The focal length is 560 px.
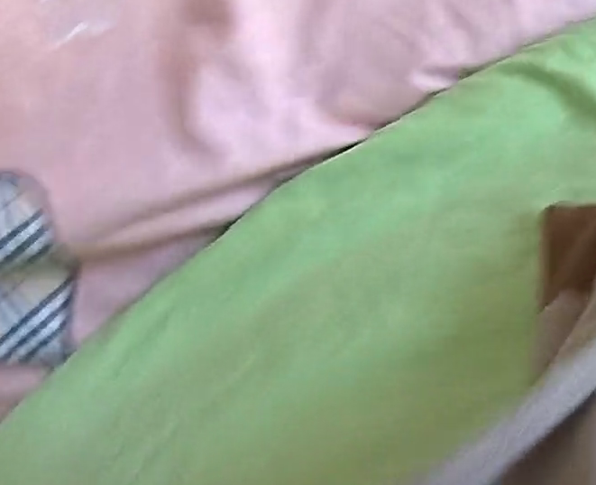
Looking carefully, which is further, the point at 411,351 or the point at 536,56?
the point at 536,56

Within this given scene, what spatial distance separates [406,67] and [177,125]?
156mm

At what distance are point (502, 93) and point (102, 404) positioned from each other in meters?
0.273

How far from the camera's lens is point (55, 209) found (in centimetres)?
38.6

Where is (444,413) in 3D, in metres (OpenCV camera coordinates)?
(0.047, 0.055, 0.168)

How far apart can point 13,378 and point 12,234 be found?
0.108 metres

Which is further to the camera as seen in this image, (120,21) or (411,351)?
(120,21)

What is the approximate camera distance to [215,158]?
1.232 ft

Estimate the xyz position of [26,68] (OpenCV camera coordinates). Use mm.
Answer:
(-207, -137, 366)

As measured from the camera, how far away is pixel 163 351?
0.290m

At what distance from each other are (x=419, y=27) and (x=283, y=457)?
28.1cm

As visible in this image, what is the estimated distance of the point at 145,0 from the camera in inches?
14.27

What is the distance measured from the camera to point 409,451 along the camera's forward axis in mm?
165

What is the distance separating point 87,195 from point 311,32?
0.616 ft

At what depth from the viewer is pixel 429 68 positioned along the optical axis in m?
0.321

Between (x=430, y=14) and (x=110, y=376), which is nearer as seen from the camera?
(x=110, y=376)

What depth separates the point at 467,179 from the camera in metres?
0.247

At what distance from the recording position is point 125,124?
36.9 cm

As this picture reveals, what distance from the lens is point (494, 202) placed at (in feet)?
0.745

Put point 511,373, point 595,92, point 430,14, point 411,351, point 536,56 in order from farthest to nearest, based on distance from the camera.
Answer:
point 430,14
point 536,56
point 595,92
point 411,351
point 511,373

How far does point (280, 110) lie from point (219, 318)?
0.154 m

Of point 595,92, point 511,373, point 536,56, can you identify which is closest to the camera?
point 511,373

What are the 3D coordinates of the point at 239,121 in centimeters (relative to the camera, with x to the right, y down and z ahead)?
(-4.3, -8.4, 37.8)
